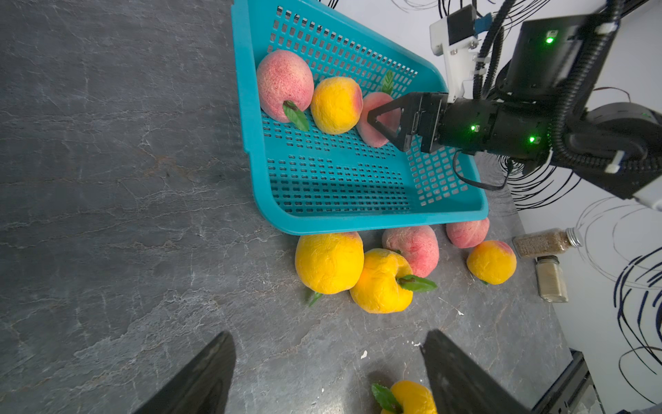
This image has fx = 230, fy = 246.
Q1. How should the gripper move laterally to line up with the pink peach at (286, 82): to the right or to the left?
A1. left

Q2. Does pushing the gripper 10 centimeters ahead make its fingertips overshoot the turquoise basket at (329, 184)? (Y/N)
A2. N

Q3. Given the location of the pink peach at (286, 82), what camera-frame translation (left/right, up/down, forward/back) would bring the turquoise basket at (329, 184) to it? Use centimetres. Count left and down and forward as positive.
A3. (5.0, -10.1, -7.4)

